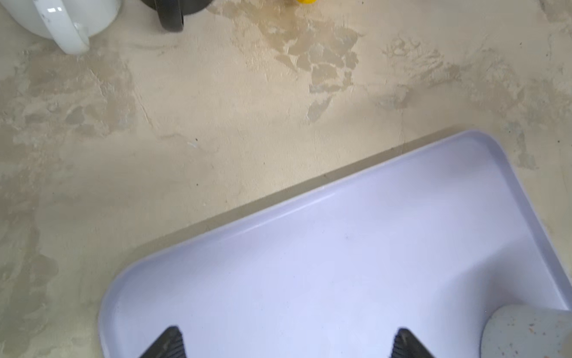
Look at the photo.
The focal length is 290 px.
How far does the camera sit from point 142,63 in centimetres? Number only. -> 25.0
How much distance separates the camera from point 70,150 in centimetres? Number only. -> 22.0
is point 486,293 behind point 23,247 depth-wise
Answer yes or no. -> Yes
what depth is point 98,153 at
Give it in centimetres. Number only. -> 22.4
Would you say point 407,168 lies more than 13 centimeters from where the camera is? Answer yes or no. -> Yes
